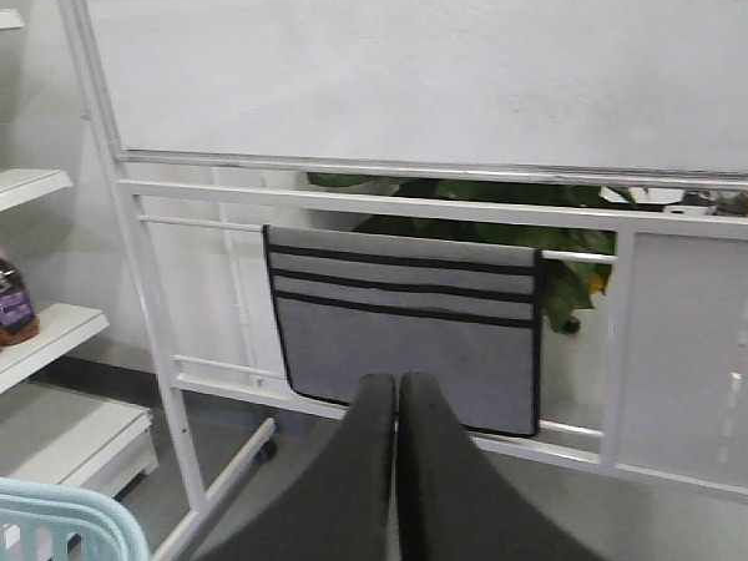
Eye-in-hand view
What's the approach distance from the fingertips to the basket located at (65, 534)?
About 6.6 in.
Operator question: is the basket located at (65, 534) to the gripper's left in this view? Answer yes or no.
yes
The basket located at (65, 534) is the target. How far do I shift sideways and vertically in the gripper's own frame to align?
7.2 in left, 7.6 in down.
